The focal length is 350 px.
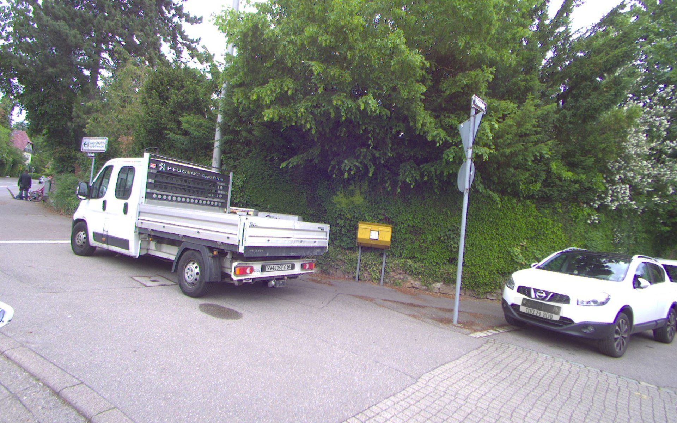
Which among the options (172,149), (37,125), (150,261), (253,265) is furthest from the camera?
(37,125)

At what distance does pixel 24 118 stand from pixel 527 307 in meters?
22.7

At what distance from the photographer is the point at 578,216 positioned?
371 inches

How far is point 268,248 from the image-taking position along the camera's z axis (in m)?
5.24

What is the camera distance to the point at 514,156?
25.6ft

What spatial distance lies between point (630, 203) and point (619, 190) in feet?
4.61

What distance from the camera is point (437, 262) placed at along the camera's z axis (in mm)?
8918

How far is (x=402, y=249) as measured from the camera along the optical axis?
8969 mm

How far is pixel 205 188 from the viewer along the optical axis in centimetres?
745

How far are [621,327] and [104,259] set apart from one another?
977 centimetres

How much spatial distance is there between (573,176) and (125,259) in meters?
11.1

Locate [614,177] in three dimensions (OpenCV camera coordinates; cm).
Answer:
(741, -114, 941)

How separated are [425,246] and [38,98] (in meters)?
18.1

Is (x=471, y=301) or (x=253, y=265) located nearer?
(x=253, y=265)

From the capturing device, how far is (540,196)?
9057mm

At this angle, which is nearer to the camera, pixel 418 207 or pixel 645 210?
pixel 418 207

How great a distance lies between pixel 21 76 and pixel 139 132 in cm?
968

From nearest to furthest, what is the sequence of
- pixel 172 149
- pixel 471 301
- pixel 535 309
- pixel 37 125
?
pixel 535 309 → pixel 471 301 → pixel 172 149 → pixel 37 125

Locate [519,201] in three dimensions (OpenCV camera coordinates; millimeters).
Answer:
(4730, -505, 9146)

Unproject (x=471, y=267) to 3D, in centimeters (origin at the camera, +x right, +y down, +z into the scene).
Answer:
(336, 113, 890)

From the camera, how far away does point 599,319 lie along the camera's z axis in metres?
5.20

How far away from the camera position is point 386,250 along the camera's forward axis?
8964mm

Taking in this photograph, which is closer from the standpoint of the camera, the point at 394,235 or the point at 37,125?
the point at 394,235
